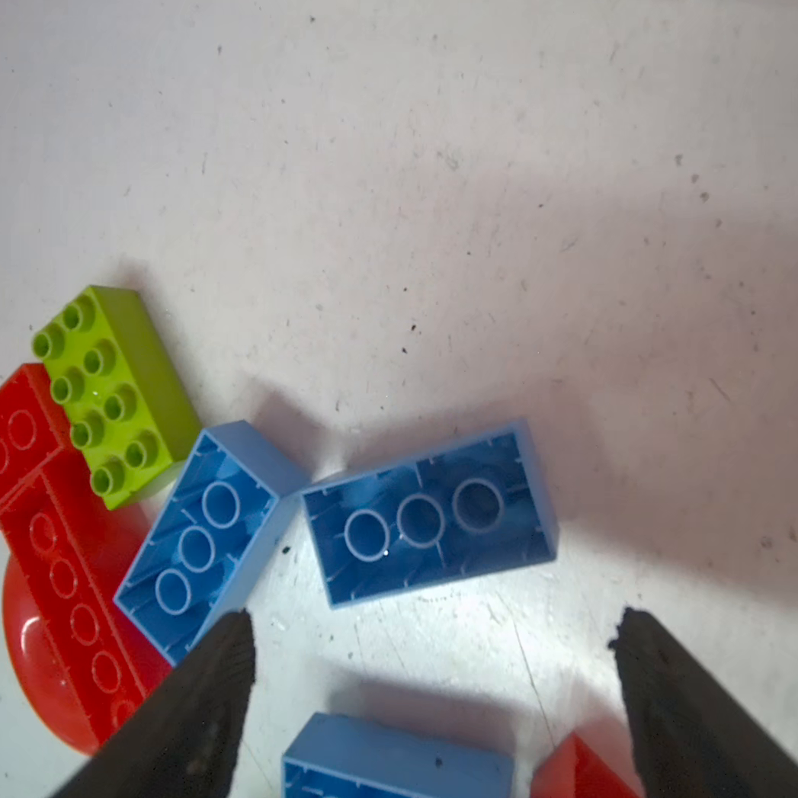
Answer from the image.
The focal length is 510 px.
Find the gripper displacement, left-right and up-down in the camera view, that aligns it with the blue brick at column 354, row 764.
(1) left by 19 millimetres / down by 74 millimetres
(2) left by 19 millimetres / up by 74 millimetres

(1)

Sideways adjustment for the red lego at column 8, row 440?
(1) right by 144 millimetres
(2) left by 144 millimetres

(2)

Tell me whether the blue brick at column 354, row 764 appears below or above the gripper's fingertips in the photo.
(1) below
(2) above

(1)

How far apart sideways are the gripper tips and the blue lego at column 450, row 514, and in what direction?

Right by 7 millimetres

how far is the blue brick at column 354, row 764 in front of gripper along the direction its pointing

17 millimetres

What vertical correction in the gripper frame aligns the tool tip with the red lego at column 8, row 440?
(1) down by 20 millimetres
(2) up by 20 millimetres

(1)

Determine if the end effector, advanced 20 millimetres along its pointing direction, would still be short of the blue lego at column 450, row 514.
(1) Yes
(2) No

(1)

